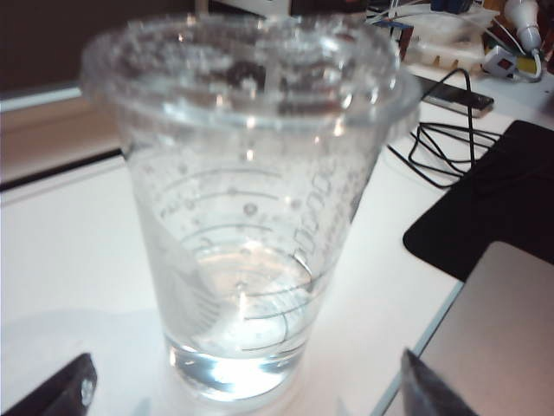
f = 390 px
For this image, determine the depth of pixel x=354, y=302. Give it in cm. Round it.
Estimated at 24 cm.
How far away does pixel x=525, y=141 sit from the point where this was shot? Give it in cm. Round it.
Somewhere near 45 cm.
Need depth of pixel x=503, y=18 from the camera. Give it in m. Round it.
About 0.80 m from the camera.
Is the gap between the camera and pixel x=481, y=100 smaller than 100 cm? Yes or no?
yes
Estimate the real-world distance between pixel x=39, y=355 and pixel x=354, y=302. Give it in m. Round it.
My estimate is 0.17 m.
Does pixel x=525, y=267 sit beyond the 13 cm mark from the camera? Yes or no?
yes
